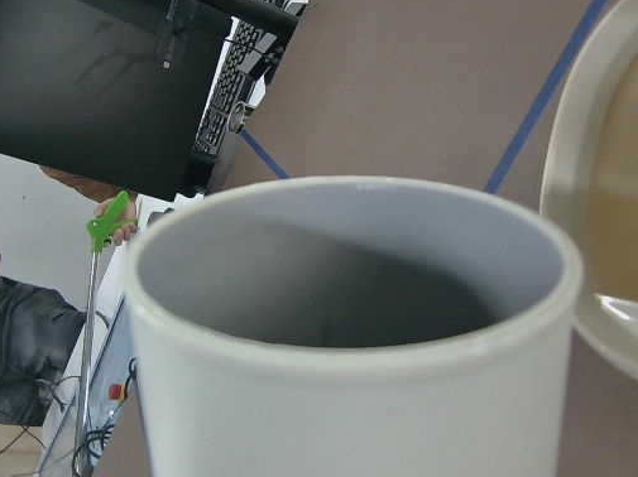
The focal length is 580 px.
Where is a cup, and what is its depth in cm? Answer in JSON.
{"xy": [336, 326], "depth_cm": 15.5}
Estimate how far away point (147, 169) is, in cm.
79.1
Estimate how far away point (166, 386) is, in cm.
8.9
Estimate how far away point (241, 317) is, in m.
0.15
